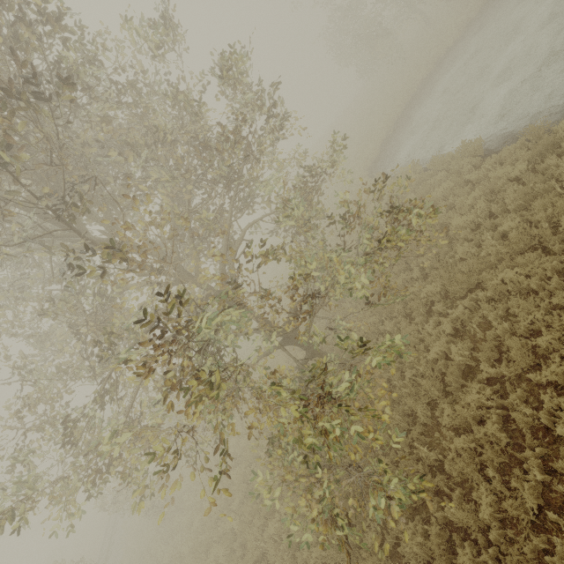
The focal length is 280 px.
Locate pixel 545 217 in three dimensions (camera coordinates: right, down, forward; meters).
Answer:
(6.52, -1.61, 6.99)

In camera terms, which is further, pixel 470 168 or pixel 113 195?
pixel 470 168

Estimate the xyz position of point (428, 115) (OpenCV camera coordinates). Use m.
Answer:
(8.62, -9.76, 16.56)

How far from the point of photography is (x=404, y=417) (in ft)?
23.6

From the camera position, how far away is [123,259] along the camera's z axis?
4250 millimetres

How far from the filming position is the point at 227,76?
6301 mm

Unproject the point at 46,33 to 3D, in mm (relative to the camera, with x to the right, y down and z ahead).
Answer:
(-3958, -4180, 4734)

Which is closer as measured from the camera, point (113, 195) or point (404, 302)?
point (113, 195)

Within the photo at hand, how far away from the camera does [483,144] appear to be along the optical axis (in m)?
11.0

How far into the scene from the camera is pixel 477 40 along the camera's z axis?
1641 centimetres

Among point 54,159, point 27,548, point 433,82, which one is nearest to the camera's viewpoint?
point 54,159

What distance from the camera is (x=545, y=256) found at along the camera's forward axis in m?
6.66

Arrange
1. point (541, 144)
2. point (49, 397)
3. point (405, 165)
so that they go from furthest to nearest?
1. point (405, 165)
2. point (541, 144)
3. point (49, 397)

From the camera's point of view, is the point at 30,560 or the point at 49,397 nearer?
the point at 49,397

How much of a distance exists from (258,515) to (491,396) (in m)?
8.68

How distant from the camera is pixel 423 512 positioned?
6020 mm

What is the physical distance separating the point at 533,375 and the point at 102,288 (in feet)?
32.9

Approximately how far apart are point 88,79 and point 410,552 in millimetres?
12136

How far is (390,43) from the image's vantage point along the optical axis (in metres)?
21.9

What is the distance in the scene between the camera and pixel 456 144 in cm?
1266

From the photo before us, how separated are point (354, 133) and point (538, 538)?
1125 inches

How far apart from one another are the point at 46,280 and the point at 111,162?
209 inches
